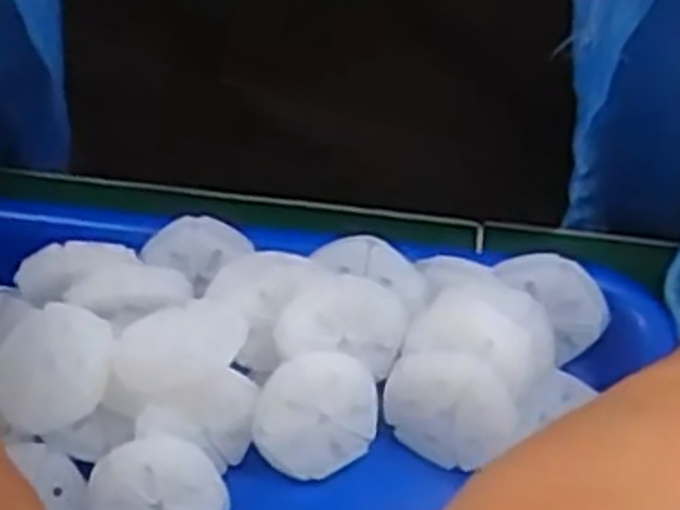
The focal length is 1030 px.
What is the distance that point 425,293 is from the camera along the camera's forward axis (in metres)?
0.305

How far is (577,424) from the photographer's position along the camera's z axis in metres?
0.238

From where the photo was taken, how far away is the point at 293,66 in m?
0.347

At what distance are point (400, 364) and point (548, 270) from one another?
53mm

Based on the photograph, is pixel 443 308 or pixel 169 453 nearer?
pixel 169 453

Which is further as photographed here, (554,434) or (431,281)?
(431,281)

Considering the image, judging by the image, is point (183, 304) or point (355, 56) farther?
point (355, 56)

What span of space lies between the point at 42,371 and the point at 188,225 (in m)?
0.066

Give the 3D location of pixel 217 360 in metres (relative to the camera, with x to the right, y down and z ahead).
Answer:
(-0.033, 0.029, 0.278)

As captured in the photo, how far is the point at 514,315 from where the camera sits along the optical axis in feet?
0.965

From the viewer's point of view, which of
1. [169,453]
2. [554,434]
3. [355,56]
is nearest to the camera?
[554,434]

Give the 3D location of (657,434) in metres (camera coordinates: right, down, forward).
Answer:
(0.070, 0.040, 0.234)

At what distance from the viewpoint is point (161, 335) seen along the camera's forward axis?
0.291m

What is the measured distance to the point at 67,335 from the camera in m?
0.288

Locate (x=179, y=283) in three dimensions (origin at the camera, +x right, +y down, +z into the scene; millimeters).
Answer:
(-48, 8, 305)

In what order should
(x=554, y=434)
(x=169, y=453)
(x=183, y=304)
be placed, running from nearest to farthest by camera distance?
(x=554, y=434), (x=169, y=453), (x=183, y=304)

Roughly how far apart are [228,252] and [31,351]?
67 mm

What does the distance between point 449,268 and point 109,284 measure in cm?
10.0

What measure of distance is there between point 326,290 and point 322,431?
0.132 feet

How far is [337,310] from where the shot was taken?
29.4cm

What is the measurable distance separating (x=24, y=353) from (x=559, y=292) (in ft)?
0.519

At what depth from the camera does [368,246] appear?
0.305 meters

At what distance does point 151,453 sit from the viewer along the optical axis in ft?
0.893
